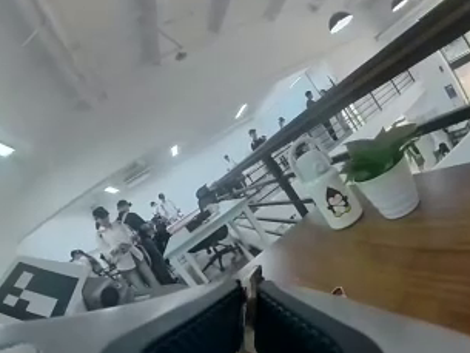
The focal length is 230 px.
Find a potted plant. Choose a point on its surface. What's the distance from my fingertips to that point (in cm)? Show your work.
Where the fingertips would meet: at (237, 276), depth ~ 10.7 cm
Potted plant: at (376, 165), depth ~ 36.0 cm
Forward = object depth - fingertip depth = 36.0 - 10.7 = 25.3 cm
Right of the fingertips ~ 21.5 cm
Down from the fingertips ~ -5.5 cm
Straight-line distance = sqrt(forward**2 + right**2 + down**2) = sqrt(25.3**2 + 21.5**2 + (-5.5)**2) = 33.7 cm
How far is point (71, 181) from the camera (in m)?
3.435
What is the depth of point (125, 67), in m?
3.513
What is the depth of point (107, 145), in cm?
363.8
